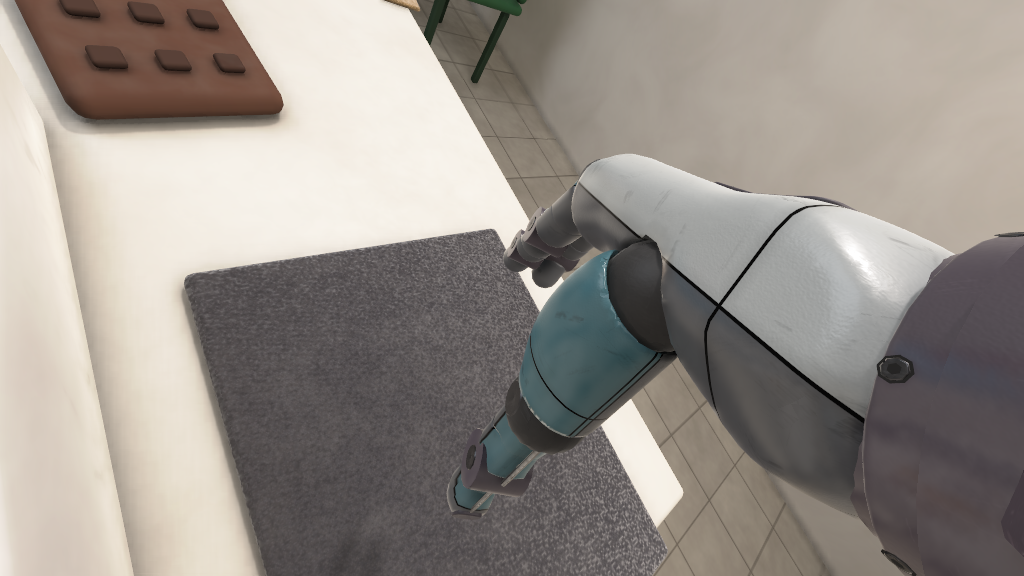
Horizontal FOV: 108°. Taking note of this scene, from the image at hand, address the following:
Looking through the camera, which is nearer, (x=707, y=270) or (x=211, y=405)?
(x=707, y=270)

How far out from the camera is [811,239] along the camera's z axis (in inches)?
2.62

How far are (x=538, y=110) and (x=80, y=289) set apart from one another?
254.9 centimetres

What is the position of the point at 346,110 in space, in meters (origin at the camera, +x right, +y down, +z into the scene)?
(-0.278, -0.299, 0.632)

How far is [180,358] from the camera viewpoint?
0.37 meters

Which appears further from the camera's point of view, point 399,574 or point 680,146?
point 680,146

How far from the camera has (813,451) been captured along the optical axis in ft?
0.20

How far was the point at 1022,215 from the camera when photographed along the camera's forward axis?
1176mm

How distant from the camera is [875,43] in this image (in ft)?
4.36

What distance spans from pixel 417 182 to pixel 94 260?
1.296ft

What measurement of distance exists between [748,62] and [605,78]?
0.73 metres

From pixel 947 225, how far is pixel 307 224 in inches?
76.66

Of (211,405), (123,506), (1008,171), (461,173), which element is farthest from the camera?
(1008,171)

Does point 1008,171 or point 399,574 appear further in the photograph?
point 1008,171

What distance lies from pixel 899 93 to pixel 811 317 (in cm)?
193.1

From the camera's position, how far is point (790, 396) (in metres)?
0.06

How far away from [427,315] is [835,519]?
228.2 cm

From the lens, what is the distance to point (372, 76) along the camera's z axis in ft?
2.31

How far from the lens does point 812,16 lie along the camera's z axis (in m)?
1.43

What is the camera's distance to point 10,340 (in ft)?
0.69

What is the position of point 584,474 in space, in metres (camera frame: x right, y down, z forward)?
(0.098, 0.251, 0.506)

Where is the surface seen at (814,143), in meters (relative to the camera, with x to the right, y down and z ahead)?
(1.215, -0.580, 1.509)

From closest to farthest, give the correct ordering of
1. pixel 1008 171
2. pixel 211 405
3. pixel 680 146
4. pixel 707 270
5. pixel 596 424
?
pixel 707 270
pixel 596 424
pixel 211 405
pixel 1008 171
pixel 680 146
